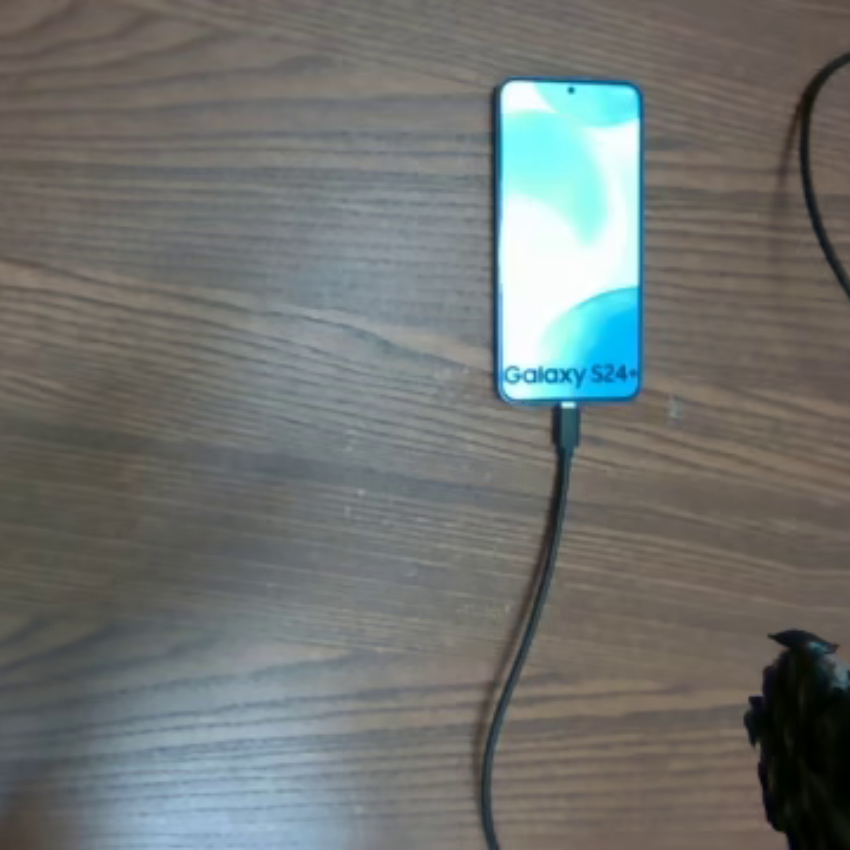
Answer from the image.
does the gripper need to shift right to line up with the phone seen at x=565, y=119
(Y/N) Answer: Y
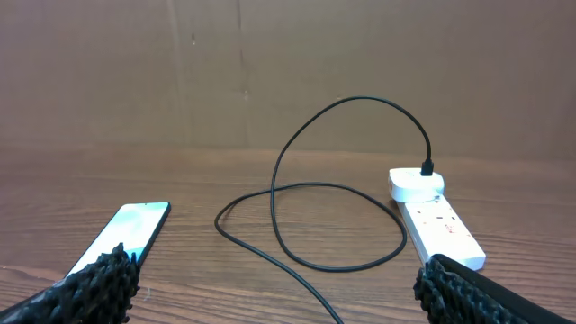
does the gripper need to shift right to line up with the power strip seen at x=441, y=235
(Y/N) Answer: Y
